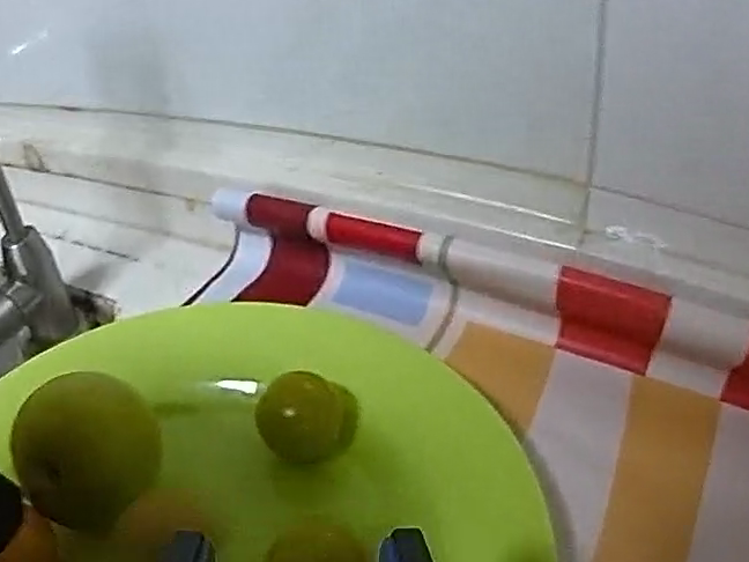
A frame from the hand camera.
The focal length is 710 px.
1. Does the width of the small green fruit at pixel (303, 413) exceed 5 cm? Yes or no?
no
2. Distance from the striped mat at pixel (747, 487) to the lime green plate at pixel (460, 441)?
~10.6 cm
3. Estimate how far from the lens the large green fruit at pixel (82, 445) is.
~20.3 cm
